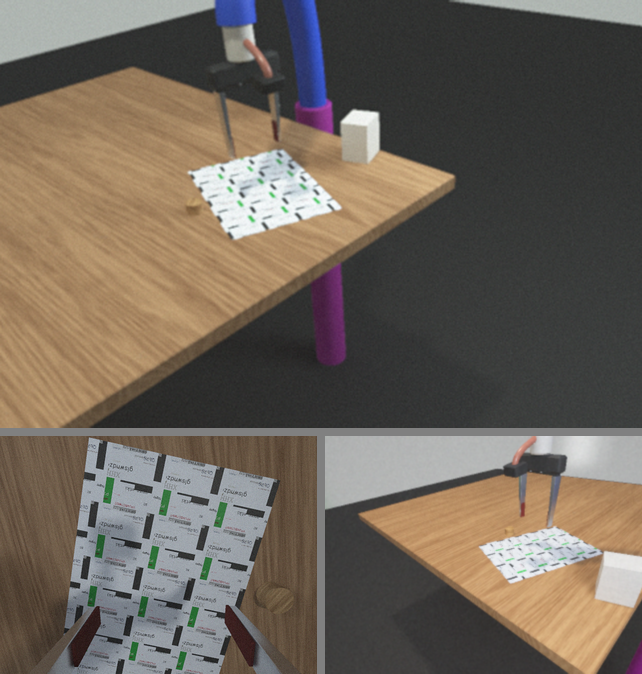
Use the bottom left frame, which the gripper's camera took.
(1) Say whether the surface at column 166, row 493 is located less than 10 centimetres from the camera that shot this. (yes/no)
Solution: no
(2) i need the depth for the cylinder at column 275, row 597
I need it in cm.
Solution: 21.2 centimetres
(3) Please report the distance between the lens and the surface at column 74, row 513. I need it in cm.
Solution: 22.0 centimetres
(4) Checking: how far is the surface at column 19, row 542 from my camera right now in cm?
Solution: 22.7 centimetres
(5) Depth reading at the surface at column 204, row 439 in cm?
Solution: 20.3 centimetres
